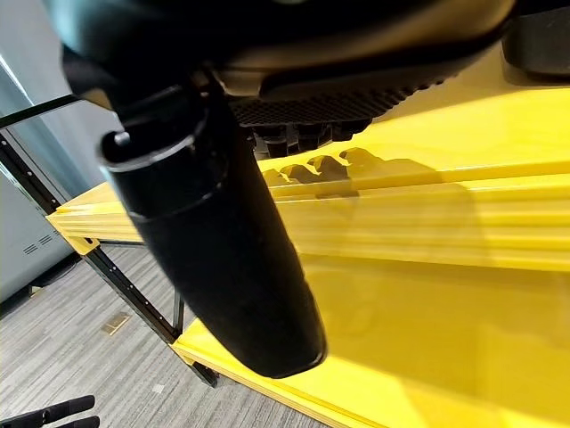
pixel column 85, row 337 depth: 49.5 inches.
nearer to lens (pixel column 194, row 386 / pixel column 103, row 348): Pixel column 194, row 386.
pixel column 560, row 45 depth: 5.6 inches.
pixel column 290, row 264 camera depth: 2.6 inches.
pixel column 263, row 373 distance from lens: 3.1 inches.
pixel column 262, row 358 depth estimate: 2.9 inches.
